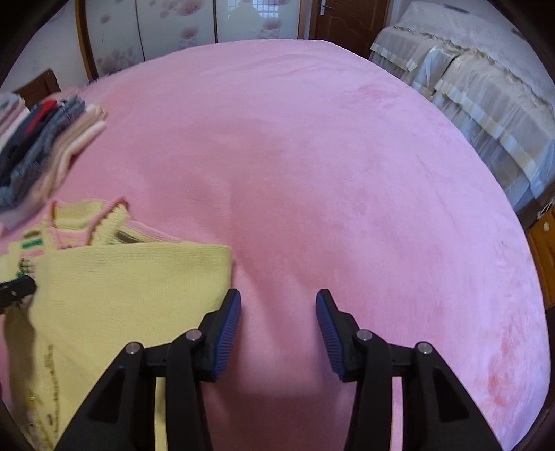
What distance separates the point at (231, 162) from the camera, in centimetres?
About 19.7 cm

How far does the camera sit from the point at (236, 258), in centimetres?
About 14.6 cm

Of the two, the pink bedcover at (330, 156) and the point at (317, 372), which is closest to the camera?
The point at (317, 372)

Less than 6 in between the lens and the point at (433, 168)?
No

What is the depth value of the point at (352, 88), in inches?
About 12.7 in

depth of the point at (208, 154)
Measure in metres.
About 0.205 m

